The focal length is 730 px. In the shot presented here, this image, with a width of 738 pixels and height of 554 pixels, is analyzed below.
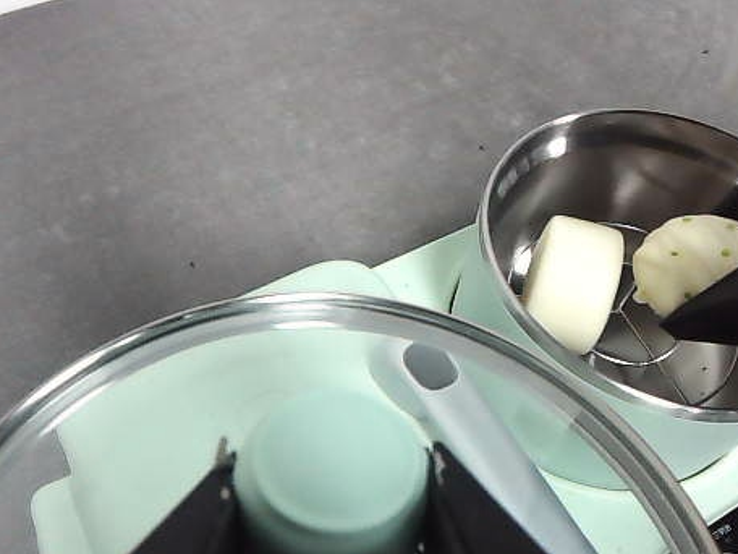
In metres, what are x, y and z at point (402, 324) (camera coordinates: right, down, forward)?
(0.008, 0.012, 0.184)

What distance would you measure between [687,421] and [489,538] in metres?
0.218

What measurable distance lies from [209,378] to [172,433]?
0.023 metres

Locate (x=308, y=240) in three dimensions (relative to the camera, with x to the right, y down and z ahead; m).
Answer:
(-0.039, -0.024, 0.476)

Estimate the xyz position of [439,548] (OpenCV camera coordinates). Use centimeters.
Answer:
(0.9, 3.5, 9.4)

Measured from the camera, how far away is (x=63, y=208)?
47.2 cm

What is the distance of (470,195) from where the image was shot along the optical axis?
511 millimetres

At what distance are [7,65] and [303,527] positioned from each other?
55.1 cm

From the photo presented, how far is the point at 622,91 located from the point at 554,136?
276 mm

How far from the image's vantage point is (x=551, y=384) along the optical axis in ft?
0.589

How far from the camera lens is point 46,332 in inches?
16.53

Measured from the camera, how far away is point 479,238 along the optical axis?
317 mm

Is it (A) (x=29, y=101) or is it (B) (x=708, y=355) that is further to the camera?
(A) (x=29, y=101)

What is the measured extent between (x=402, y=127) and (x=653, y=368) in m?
0.261

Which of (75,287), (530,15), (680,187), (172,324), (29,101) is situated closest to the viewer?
(172,324)

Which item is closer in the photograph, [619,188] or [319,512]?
[319,512]

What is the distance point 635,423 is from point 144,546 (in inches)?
9.58

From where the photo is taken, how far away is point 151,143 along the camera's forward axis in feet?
1.675

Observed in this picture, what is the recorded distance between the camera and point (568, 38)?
615mm

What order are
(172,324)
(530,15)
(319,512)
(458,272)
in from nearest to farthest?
(319,512) → (172,324) → (458,272) → (530,15)

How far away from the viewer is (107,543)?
27.5 cm

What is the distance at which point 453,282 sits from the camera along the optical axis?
0.400m

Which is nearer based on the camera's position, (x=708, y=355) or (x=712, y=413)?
(x=712, y=413)
